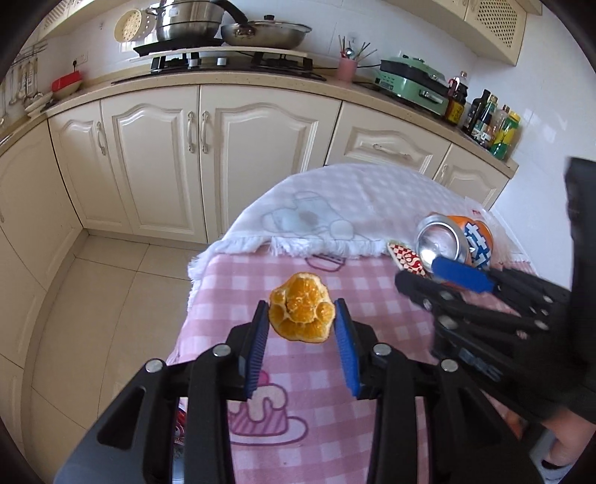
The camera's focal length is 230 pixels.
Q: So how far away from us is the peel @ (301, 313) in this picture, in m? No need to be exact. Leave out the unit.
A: 0.12
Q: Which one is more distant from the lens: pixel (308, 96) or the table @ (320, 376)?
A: pixel (308, 96)
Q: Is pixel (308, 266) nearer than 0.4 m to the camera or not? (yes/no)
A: Yes
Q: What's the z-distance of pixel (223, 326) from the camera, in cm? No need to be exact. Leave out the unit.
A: 13
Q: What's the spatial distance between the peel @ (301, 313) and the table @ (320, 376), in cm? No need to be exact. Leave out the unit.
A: 5
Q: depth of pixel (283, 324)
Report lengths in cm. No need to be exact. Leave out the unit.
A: 12
